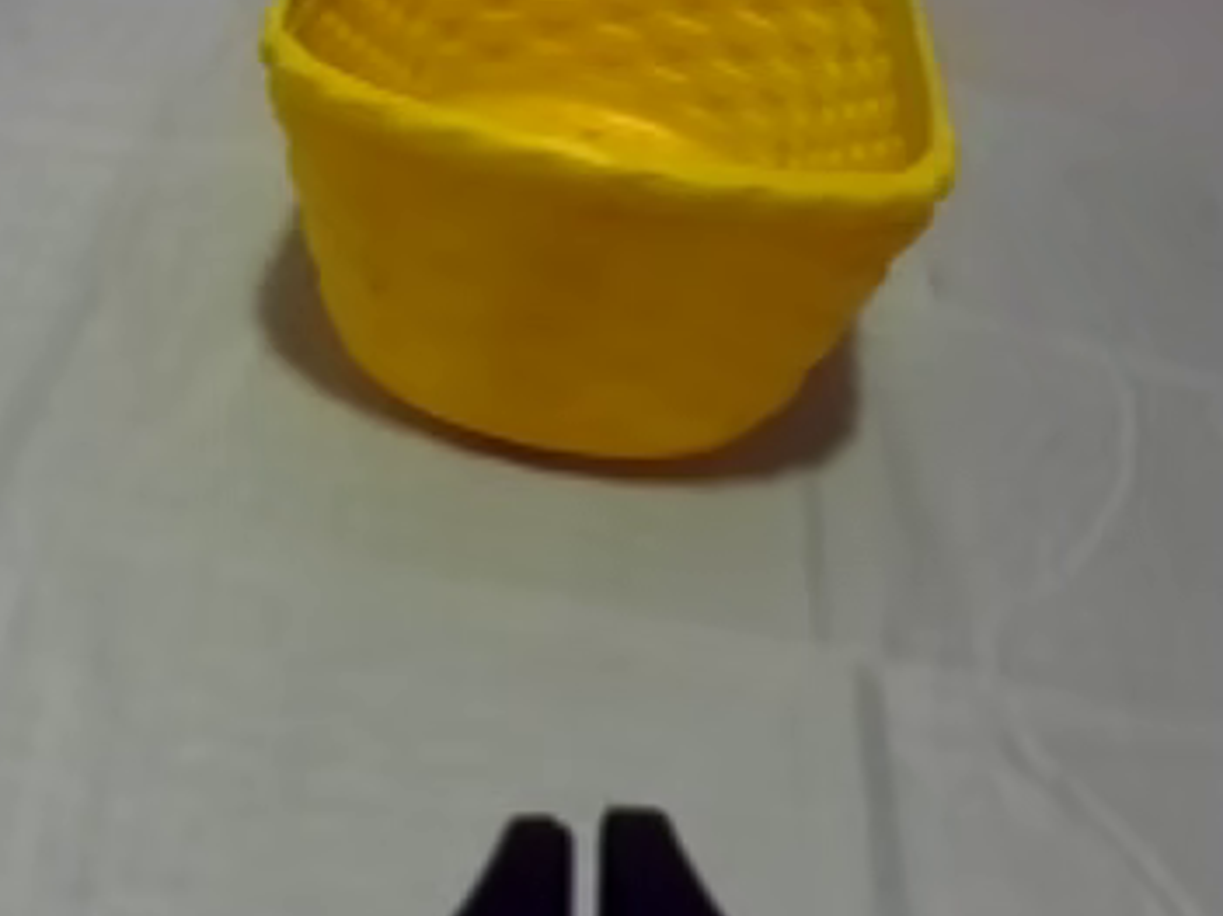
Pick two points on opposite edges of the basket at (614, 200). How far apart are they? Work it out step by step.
Real size ≈ 15.9 cm
Edges: (297, 205), (939, 205)
Size in pixels = 939 − 297 = 642 px
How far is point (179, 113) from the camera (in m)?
0.443
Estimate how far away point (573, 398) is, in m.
0.349
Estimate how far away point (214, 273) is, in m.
0.391
